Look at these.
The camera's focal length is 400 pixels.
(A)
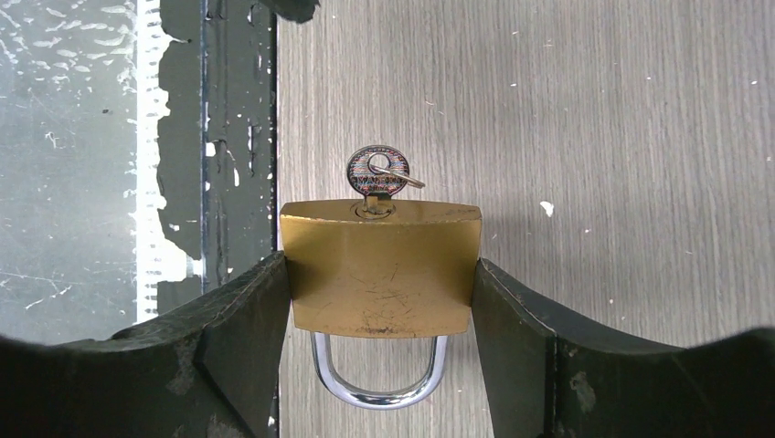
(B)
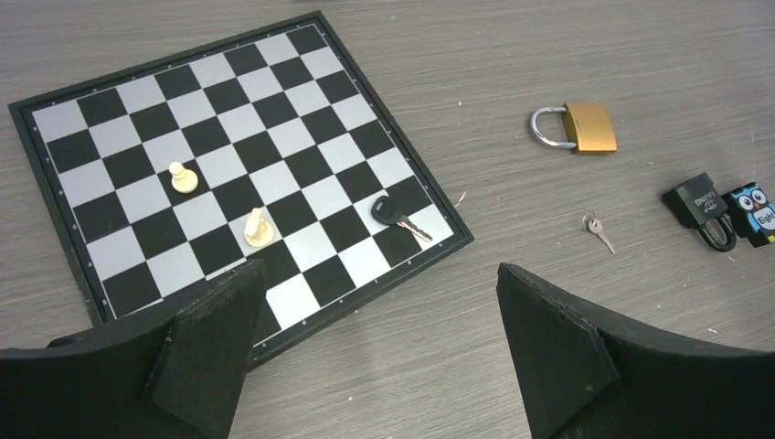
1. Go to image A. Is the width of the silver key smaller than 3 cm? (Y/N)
Y
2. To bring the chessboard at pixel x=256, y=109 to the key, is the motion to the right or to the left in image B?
right
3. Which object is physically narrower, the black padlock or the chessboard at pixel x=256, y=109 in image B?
black padlock
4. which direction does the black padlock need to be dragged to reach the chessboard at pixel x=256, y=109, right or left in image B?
left
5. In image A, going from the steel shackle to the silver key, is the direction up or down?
up
